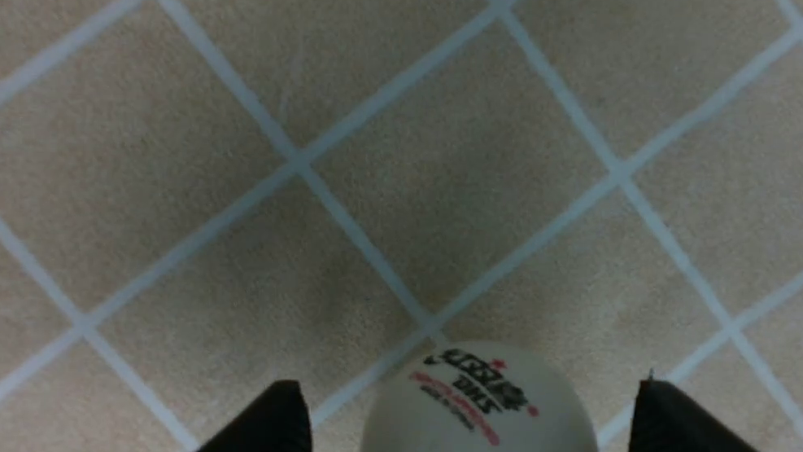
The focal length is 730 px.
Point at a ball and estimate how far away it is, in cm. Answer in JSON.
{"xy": [477, 444], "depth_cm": 10.6}
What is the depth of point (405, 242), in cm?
13.9
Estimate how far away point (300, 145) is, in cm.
13.5
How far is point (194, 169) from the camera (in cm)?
13.2
